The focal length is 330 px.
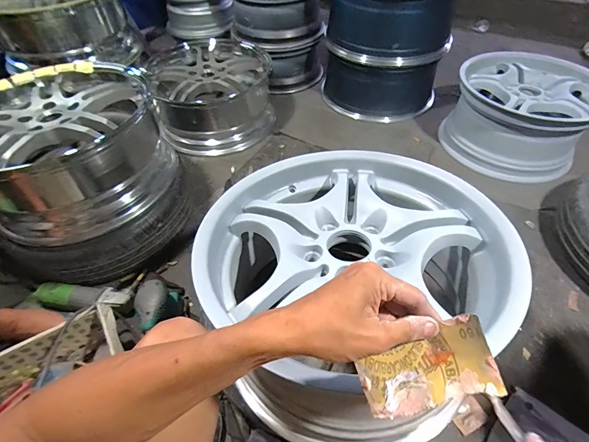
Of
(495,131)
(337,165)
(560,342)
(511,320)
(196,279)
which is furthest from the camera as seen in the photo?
(495,131)

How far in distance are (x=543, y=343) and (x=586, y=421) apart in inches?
6.05

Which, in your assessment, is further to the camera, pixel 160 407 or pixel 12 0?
pixel 12 0

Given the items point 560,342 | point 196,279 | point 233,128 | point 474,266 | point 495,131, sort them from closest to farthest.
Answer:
point 196,279, point 474,266, point 560,342, point 495,131, point 233,128

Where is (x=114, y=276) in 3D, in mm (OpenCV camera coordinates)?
(-495, 151, 896)

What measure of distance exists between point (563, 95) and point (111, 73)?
139.1 centimetres

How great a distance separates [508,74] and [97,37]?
1520 millimetres

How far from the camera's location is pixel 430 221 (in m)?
0.53

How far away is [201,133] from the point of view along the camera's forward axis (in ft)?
4.15

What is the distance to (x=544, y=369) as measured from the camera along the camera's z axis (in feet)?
2.45

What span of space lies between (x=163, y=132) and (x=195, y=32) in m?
0.53

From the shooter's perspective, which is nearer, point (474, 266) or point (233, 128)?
point (474, 266)

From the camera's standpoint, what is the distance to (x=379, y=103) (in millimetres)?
1412

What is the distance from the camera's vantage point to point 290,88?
1482 mm

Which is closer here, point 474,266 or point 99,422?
point 99,422

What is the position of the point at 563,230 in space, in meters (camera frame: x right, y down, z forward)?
(0.716, 0.024, 0.869)

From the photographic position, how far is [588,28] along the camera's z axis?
154.6 cm

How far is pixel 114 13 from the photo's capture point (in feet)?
4.20

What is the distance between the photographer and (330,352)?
24.6 cm

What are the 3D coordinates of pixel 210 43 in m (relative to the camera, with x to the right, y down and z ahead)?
(-0.334, -0.702, 1.298)

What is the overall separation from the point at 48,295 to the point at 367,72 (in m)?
1.33

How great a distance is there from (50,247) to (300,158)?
67.8 centimetres

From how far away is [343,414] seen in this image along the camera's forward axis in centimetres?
45.6
